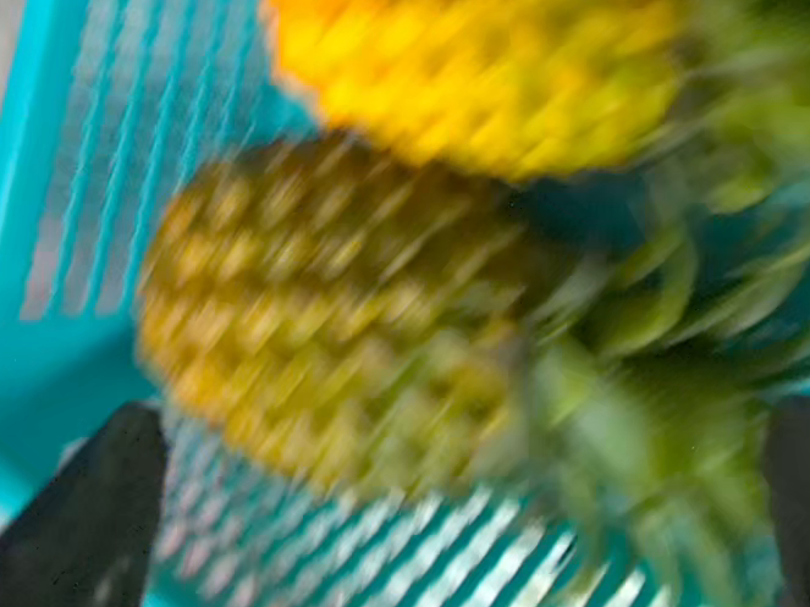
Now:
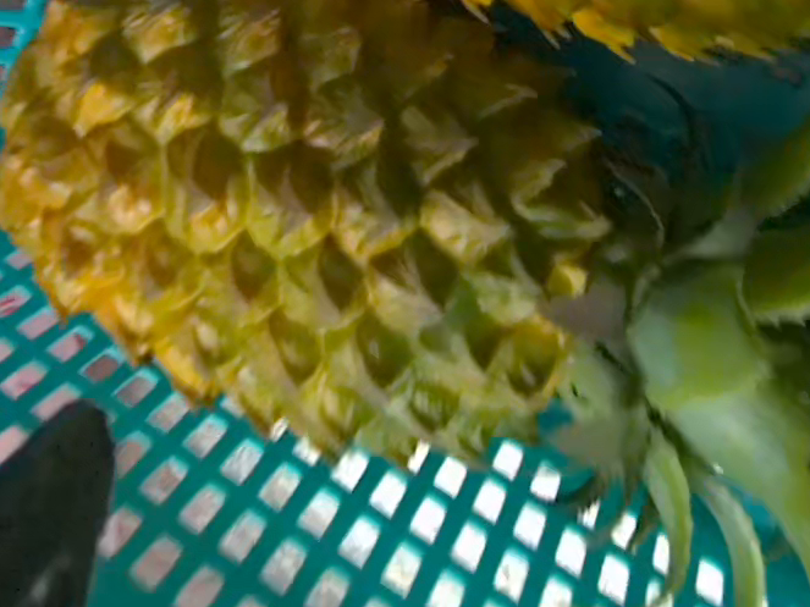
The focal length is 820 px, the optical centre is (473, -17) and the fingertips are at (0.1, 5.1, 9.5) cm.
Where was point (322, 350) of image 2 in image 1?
[329, 410]
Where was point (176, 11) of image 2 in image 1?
[239, 190]
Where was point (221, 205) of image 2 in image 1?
[262, 314]
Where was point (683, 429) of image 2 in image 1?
[566, 441]
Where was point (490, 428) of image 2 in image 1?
[456, 464]
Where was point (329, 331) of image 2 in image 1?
[330, 396]
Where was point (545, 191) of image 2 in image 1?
[475, 274]
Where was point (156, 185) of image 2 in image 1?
[228, 305]
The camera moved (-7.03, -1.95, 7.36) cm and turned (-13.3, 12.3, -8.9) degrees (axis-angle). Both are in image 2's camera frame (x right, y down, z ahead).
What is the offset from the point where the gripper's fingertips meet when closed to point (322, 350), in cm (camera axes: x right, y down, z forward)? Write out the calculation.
Match in image 1: (329, 410)
Lens distortion: small
Corrected for the turn = (329, 410) rotated by (13.3, -12.3, 8.9) degrees = (108, 171)
Disparity in x = 108 - 322 = -214 px
Pixels from centre = 108 - 473 = -365 px
Depth = (focal length · move right - pixels from centre · move ahead) / disparity = (820 · (-7.03) - (-365) · 7.36) / (-214) = (-5764.6 - (-2686.4)) / (-214) = -3078.2 / (-214) = 14.4 cm
Right of the camera ≈ -2.6 cm
Down from the camera ≈ 6.0 cm
Offset = (right, down, depth) - fingertips = (-2.6, 6.0, 14.4) - (0.1, 5.1, 9.5) = (-2.7, 0.9, 4.9) cm
Between the fingers? no
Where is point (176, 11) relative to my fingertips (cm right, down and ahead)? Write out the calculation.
Match in image 1: (239, 190)
Lens distortion: small
Corrected for the turn = (239, 190) rotated by (13.3, -12.3, 8.9) degrees = (25, -50)
Disparity in x = 25 - 176 = -151 px
Pixels from centre = 25 - 473 = -448 px
Depth = (focal length · move right - pixels from centre · move ahead) / disparity = (820 · (-7.03) - (-448) · 7.36) / (-151) = (-5764.6 - (-3297.28)) / (-151) = -2467.32 / (-151) = 16.3 cm
Right of the camera = (x - centre x) · depth / focal length = (176 - 473) · 16.3 / 820 = -5.9 cm
Down from the camera = (y - centre y) · depth / focal length = (11 - (-17)) · 16.3 / 820 = 0.6 cm
Offset = (right, down, depth) - fingertips = (-5.9, 0.6, 16.3) - (0.1, 5.1, 9.5) = (-6.0, -4.5, 6.8) cm
Between the fingers? no
